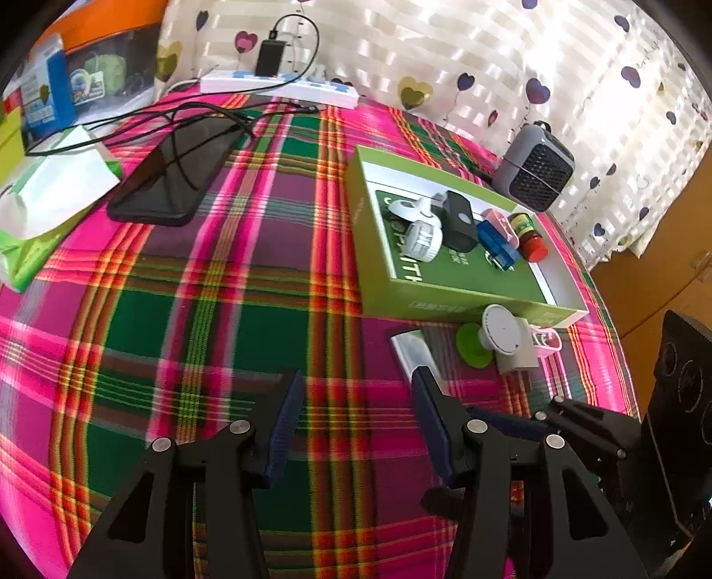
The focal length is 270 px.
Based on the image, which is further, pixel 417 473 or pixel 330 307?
pixel 330 307

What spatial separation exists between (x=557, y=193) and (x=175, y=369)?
48.8cm

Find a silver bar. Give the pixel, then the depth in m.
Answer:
(411, 352), 0.151 m

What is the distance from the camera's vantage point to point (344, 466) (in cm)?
10.6

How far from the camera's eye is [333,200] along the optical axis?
0.688 feet

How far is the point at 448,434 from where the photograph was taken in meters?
0.073

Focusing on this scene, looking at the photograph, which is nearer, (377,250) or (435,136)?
(377,250)

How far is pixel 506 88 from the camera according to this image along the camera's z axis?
1.319 ft

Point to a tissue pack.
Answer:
(48, 200)

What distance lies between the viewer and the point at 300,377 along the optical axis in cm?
10.9

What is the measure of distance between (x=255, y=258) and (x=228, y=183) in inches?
3.24

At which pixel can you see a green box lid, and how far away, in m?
(378, 249), 0.145 m

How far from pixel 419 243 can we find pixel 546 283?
7.82 inches

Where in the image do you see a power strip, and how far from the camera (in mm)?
(298, 90), 328 mm

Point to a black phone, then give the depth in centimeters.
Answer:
(177, 173), 16.4 centimeters

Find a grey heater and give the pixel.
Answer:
(534,173)

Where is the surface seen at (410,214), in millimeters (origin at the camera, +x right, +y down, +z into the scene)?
(40, -55, 193)

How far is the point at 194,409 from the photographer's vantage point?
9.9 cm

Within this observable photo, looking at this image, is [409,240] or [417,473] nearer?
[417,473]

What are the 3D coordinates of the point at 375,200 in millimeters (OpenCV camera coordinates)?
(17, -76, 225)

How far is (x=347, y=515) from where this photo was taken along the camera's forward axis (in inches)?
3.65

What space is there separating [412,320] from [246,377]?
0.102 metres

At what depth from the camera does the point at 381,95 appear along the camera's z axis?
439 mm
